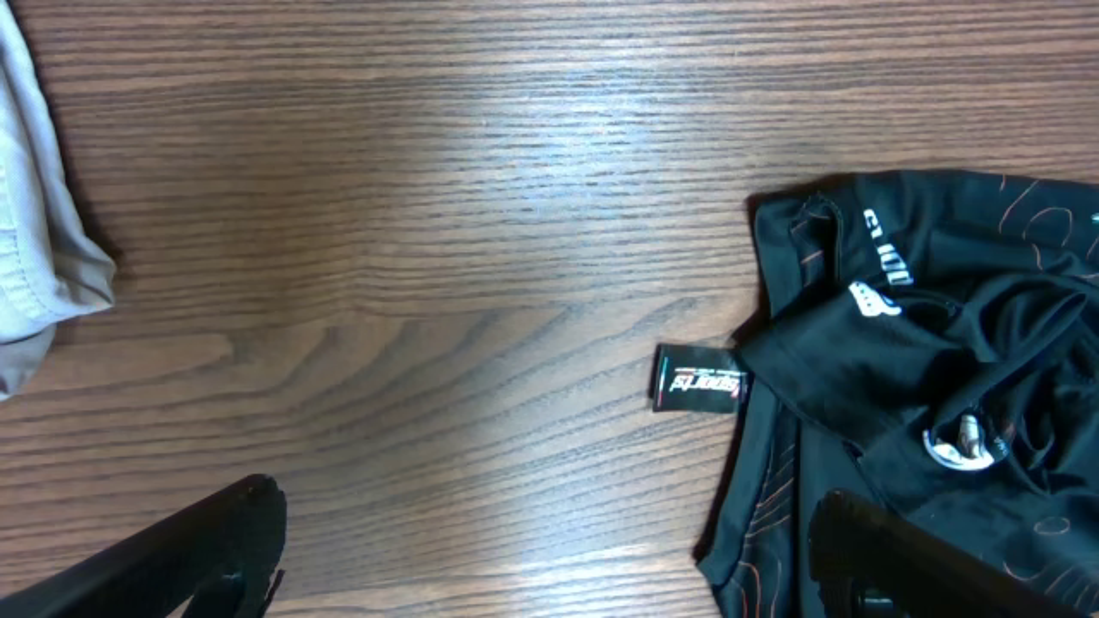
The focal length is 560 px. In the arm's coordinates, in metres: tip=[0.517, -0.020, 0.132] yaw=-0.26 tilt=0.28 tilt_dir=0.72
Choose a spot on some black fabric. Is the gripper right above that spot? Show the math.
Black fabric: at (959, 333)
Going straight down, the gripper lands at: (494, 319)
Offset right in the picture ~ 0.184 m
Offset up in the picture ~ -0.002 m
Picture right, in the arm's axes = (cos(yaw), sin(yaw)) = (cos(-0.26), sin(-0.26)) = (0.966, -0.257)
Picture up, in the arm's axes = (-sin(yaw), cos(yaw)) = (0.257, 0.966)
Move = offset right * picture right + offset up * picture up = 0.184 * (0.966, -0.257) + (-0.002) * (0.257, 0.966) = (0.177, -0.049) m
Target = tip + move = (0.517, -0.020) + (0.177, -0.049) = (0.694, -0.069) m
Length of the move = sqrt(0.177**2 + (-0.049)**2) = 0.184 m
Lined up (within 0.02 m)? 0.184 >= 0.02, so no
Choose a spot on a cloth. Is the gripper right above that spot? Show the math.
Cloth: at (55, 266)
Going straight down, the gripper lands at: (494, 319)
Offset right in the picture ~ -0.139 m
Offset up in the picture ~ 0.027 m
Picture right, in the arm's axes = (cos(yaw), sin(yaw)) = (cos(-0.26), sin(-0.26)) = (0.966, -0.257)
Picture up, in the arm's axes = (-sin(yaw), cos(yaw)) = (0.257, 0.966)
Move = offset right * picture right + offset up * picture up = -0.139 * (0.966, -0.257) + 0.027 * (0.257, 0.966) = (-0.127, 0.062) m
Target = tip + move = (0.517, -0.020) + (-0.127, 0.062) = (0.390, 0.042) m
Length of the move = sqrt((-0.127)**2 + 0.062**2) = 0.141 m
Lined up (within 0.02 m)? 0.141 >= 0.02, so no
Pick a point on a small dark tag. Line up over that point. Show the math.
Small dark tag: at (699, 380)
Going straight down, the gripper lands at: (494, 319)
Offset right in the picture ~ 0.089 m
Offset up in the picture ~ -0.029 m
Picture right, in the arm's axes = (cos(yaw), sin(yaw)) = (cos(-0.26), sin(-0.26)) = (0.966, -0.257)
Picture up, in the arm's axes = (-sin(yaw), cos(yaw)) = (0.257, 0.966)
Move = offset right * picture right + offset up * picture up = 0.089 * (0.966, -0.257) + (-0.029) * (0.257, 0.966) = (0.079, -0.051) m
Target = tip + move = (0.517, -0.020) + (0.079, -0.051) = (0.596, -0.071) m
Length of the move = sqrt(0.079**2 + (-0.051)**2) = 0.094 m
Lined up already (within 0.02 m)? 0.094 >= 0.02, so no
